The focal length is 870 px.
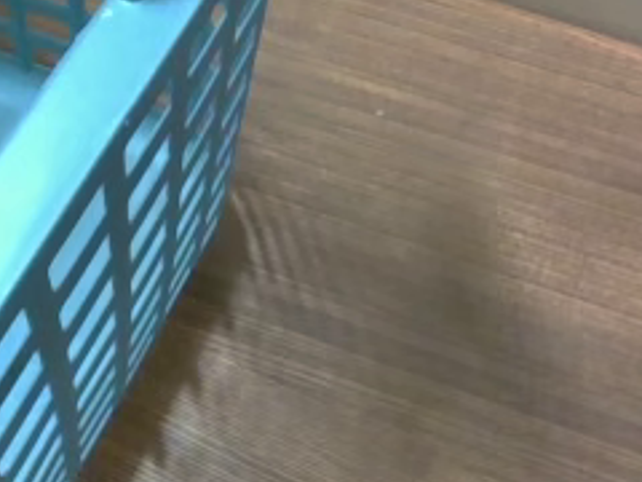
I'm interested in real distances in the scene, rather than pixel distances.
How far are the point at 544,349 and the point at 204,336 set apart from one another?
0.528ft

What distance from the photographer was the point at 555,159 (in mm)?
496

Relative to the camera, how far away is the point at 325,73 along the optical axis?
0.514m

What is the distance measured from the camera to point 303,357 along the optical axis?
42.0cm

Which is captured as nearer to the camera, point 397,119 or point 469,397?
point 469,397

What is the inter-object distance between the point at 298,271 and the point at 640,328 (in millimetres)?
164

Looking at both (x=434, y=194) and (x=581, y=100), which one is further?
(x=581, y=100)

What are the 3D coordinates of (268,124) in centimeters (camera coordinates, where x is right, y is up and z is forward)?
(-3.0, 6.5, 49.1)

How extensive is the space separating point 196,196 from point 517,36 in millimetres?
297

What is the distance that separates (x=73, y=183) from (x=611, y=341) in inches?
14.21

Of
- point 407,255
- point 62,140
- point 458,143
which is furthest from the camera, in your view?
point 458,143

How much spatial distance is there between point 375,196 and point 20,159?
13.81 inches

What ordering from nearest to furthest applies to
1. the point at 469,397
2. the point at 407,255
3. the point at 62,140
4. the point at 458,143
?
the point at 62,140
the point at 469,397
the point at 407,255
the point at 458,143

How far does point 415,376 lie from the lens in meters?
0.421

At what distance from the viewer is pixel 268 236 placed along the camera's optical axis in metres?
0.453

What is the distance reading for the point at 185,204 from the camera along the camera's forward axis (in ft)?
0.957

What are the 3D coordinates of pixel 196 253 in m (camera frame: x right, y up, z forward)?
(-0.057, -0.006, 0.396)

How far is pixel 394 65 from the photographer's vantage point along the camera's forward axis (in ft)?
1.711

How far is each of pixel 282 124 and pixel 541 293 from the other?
0.162m

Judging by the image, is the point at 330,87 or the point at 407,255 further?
the point at 330,87

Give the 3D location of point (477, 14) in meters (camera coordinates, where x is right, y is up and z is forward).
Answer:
(0.090, 0.134, 0.548)

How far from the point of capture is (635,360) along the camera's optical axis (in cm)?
43.8

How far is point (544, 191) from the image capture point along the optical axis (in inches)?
19.08
